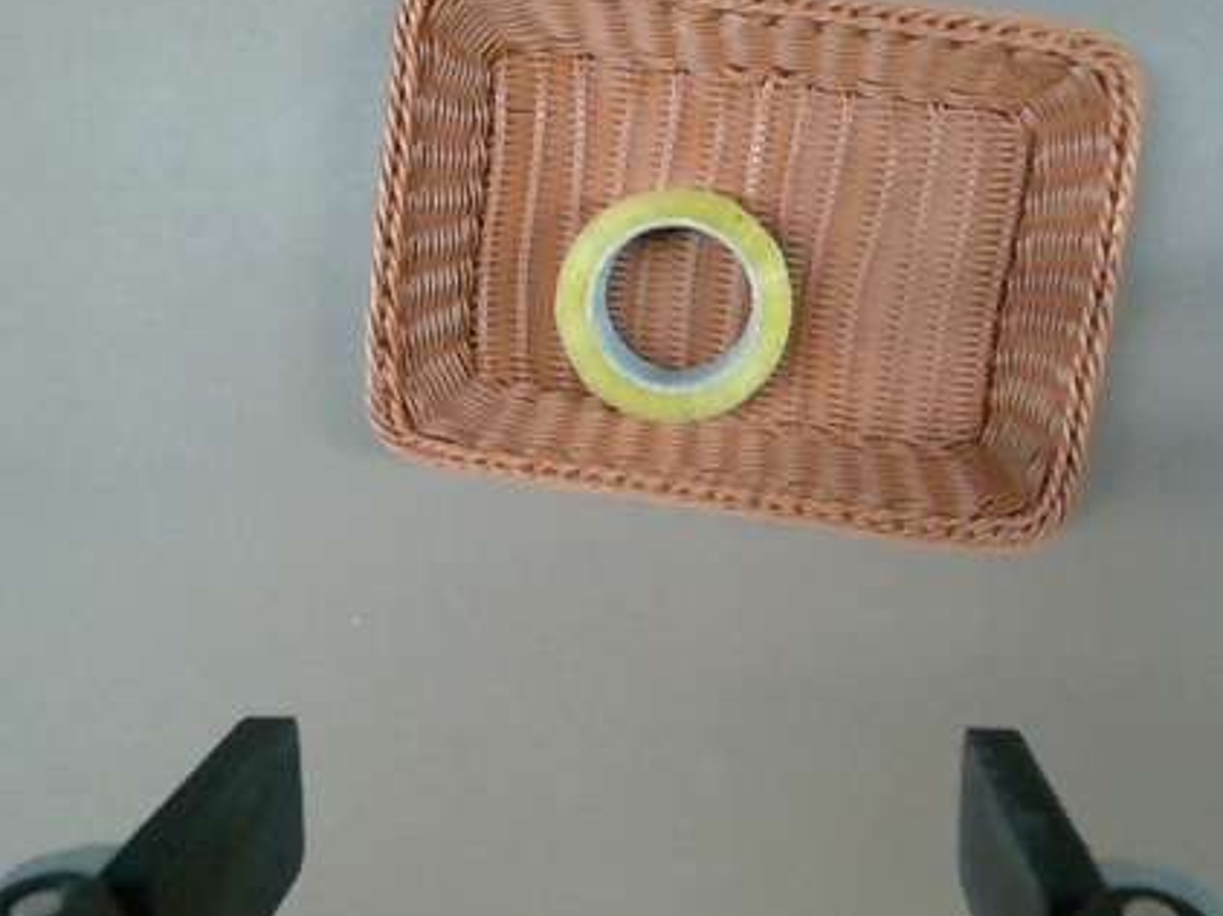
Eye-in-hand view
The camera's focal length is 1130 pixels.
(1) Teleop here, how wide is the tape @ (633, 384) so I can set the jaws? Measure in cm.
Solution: The tape @ (633, 384) measures 11.7 cm across.
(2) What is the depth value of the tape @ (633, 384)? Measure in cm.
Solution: The tape @ (633, 384) lies at roughly 56.8 cm from the camera.
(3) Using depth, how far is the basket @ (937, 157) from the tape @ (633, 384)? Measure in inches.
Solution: The straight-line distance between the basket @ (937, 157) and the tape @ (633, 384) is 7.6 in.
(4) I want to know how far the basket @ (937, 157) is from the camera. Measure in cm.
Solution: The distance between the lens and the basket @ (937, 157) is 57.0 cm.
